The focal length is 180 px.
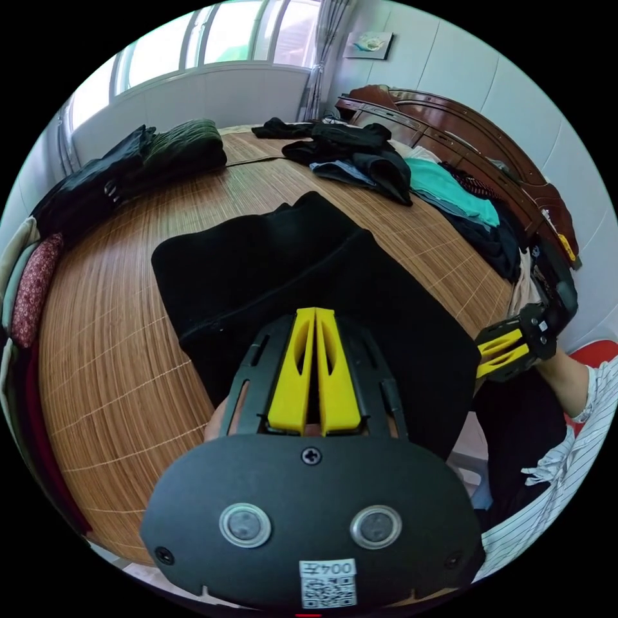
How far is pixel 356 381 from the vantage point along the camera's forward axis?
75mm

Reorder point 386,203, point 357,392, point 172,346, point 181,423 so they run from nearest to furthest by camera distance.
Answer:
1. point 357,392
2. point 181,423
3. point 172,346
4. point 386,203

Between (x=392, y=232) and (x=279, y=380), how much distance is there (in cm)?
38.2

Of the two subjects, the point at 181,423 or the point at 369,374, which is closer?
the point at 369,374

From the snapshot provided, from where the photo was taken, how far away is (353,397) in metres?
0.069

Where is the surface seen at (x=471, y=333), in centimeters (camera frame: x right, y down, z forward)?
(29.1, 3.4, 25.0)

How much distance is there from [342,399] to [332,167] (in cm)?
55.5

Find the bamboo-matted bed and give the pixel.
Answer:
(116, 361)

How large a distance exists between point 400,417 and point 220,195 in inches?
17.72

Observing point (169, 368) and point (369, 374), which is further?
point (169, 368)

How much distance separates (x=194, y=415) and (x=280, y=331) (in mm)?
143

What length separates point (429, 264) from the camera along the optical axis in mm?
314

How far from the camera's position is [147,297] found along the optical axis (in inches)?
7.44

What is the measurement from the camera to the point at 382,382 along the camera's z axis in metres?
0.075

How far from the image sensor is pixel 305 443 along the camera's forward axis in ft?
0.161

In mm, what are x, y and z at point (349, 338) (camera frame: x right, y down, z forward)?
(21, 13, 97)

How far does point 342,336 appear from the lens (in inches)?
3.89

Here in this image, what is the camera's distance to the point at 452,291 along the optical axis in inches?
11.46
